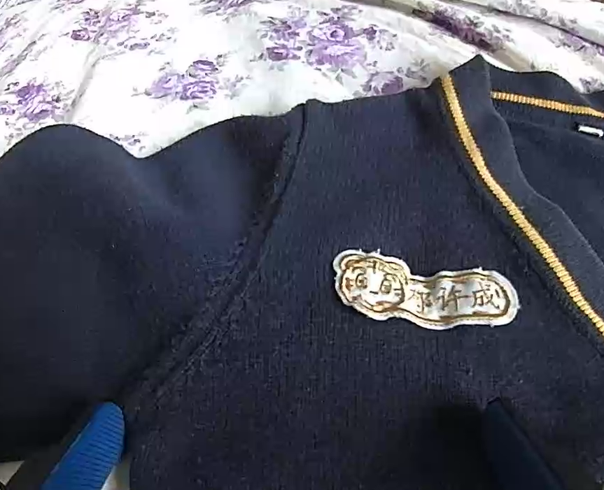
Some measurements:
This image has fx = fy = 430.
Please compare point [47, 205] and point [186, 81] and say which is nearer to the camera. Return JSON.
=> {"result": "point [47, 205]"}
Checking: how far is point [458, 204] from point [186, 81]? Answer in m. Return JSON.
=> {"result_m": 0.159}
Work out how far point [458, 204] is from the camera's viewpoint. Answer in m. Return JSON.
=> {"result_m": 0.144}
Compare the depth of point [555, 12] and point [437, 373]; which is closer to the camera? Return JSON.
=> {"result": "point [437, 373]"}
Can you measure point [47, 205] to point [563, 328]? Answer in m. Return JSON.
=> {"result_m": 0.172}
